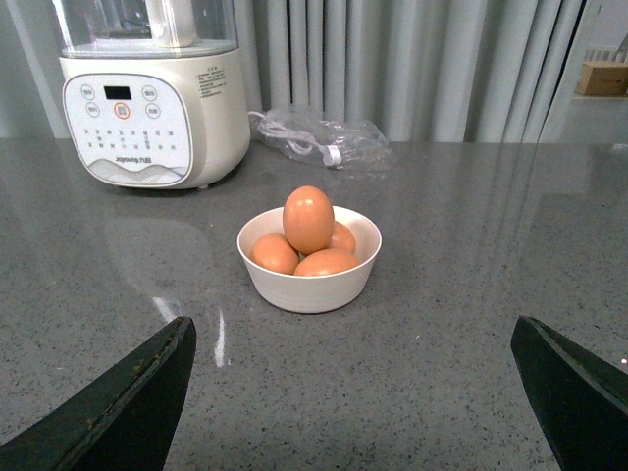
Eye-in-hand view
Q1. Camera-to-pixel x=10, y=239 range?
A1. 41.3 cm

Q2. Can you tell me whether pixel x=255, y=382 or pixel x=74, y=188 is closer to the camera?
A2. pixel x=255, y=382

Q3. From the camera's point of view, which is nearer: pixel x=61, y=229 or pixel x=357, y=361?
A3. pixel x=357, y=361

